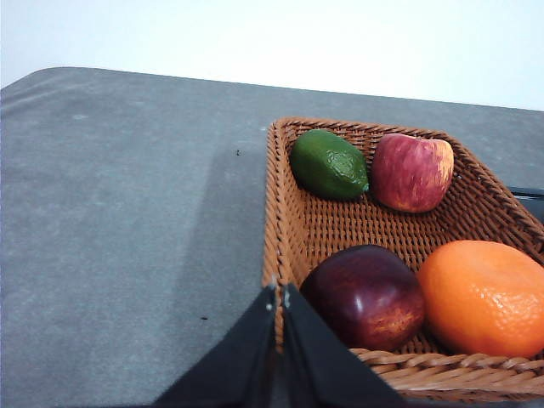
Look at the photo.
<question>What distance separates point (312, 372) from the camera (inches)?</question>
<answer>3.1 inches</answer>
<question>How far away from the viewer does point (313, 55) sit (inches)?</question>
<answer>26.4 inches</answer>
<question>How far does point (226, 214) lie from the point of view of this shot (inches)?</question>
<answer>14.0 inches</answer>
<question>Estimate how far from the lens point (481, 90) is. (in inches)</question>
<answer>28.0 inches</answer>
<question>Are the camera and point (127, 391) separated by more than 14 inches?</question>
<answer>no</answer>
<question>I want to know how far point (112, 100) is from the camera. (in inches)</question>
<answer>21.9 inches</answer>
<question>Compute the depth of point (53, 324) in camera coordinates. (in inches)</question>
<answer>9.5 inches</answer>
